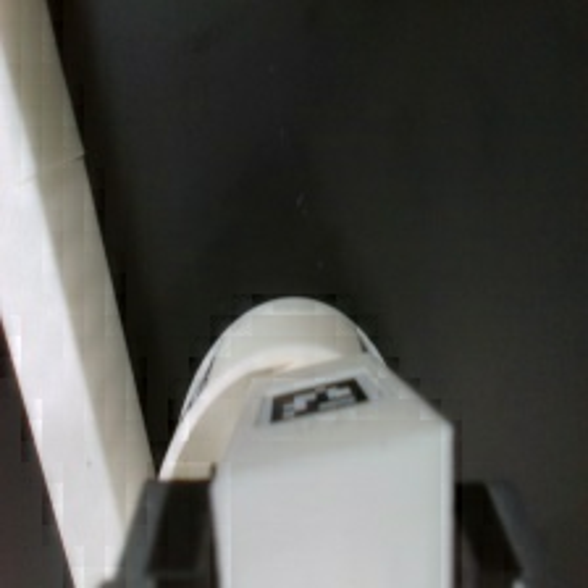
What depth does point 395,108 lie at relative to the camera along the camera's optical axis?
15.1 cm

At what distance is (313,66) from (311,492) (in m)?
0.11

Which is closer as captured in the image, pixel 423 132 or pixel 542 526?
pixel 423 132

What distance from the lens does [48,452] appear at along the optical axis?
0.441ft

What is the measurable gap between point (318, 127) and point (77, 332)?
90 mm

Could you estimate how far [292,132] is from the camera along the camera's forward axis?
152 millimetres

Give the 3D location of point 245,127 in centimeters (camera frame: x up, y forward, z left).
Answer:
(3.3, 15.1, 1.9)

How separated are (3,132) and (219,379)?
74 millimetres

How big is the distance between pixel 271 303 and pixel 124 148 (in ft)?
0.20

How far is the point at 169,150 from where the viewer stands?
0.15m

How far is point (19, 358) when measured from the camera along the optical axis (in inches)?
5.09

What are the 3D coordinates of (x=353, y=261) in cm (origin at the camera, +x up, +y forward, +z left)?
(0.6, 16.0, -2.1)

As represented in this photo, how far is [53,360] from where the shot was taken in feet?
0.43

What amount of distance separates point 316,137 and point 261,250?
3.2cm

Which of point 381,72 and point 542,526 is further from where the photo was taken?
point 542,526

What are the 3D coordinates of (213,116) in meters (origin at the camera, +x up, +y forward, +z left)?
(0.035, 0.150, 0.031)

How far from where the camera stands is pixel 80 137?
0.15 metres

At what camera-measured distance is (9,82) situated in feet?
0.39

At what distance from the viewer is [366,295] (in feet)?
0.53

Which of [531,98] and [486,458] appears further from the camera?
[486,458]
